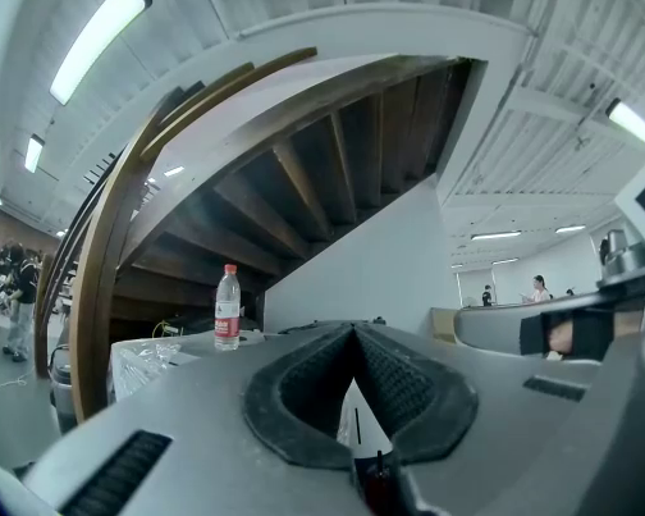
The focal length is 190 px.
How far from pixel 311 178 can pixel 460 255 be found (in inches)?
177.38

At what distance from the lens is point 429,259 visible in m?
1.535

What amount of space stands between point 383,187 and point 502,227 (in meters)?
3.160

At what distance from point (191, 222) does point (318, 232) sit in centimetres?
89.8

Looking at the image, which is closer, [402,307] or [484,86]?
[484,86]

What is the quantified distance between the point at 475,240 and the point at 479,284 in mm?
2518

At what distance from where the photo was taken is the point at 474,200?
2.063 metres

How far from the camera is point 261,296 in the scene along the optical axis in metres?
1.784

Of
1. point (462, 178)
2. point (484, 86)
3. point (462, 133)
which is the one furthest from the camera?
point (462, 178)

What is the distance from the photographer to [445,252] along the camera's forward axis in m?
1.516

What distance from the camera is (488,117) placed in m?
0.809

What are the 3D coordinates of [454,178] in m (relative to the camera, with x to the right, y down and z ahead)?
(1.272, -0.747, 1.499)

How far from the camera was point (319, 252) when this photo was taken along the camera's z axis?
1.714 m

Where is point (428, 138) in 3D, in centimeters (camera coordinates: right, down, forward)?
(75.1, -85.2, 110.1)

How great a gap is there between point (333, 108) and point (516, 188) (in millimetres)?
2881

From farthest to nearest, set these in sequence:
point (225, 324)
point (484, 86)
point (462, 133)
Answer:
point (462, 133), point (484, 86), point (225, 324)

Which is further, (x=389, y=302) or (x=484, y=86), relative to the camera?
(x=389, y=302)

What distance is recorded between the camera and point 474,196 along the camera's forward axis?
6.757 ft

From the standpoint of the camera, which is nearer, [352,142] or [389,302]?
[352,142]

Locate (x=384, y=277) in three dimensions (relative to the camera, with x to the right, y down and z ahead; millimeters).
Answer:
(519, 170, 1581)

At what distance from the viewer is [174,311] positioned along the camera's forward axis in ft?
3.944

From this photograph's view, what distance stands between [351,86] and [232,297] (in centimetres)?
84.7

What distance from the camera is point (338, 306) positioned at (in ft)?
5.297
